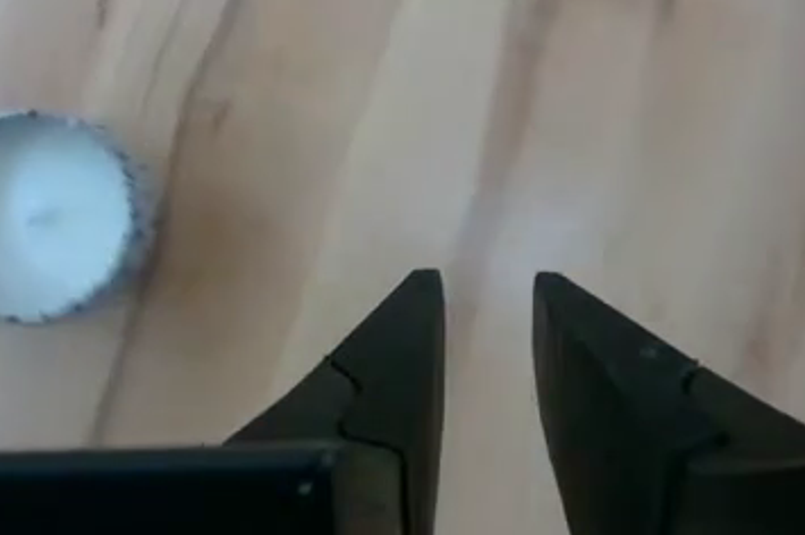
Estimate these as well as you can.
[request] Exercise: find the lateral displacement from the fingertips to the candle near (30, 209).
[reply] left 122 millimetres
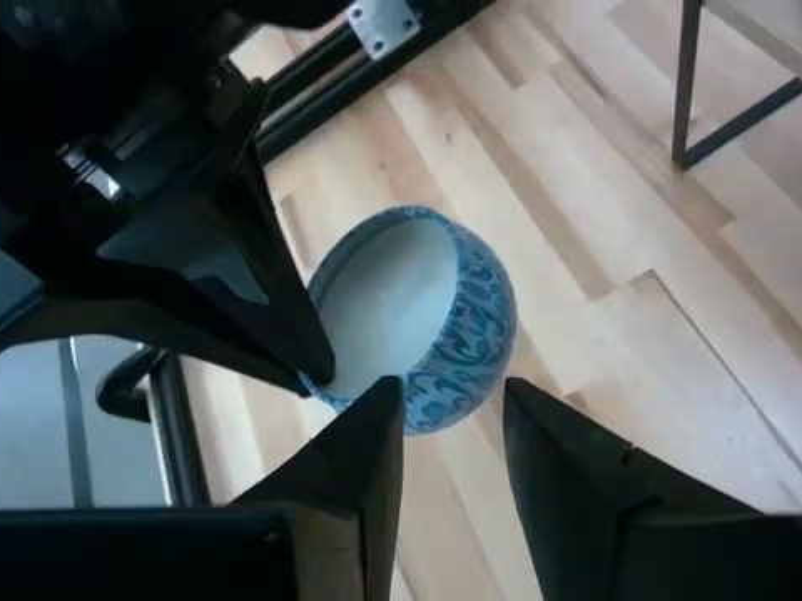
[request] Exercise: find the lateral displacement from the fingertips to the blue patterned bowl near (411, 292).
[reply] left 9 millimetres
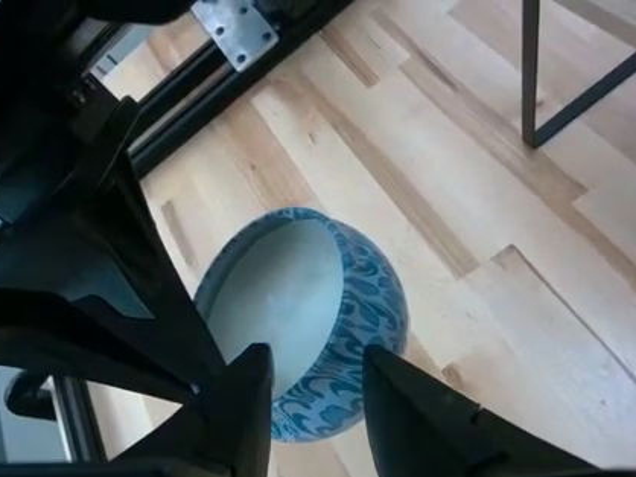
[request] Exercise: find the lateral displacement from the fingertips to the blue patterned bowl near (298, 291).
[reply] left 4 millimetres
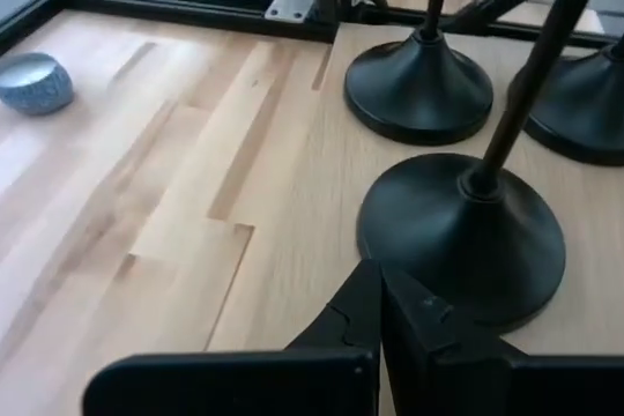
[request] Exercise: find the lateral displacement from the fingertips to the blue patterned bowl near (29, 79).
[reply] left 313 millimetres
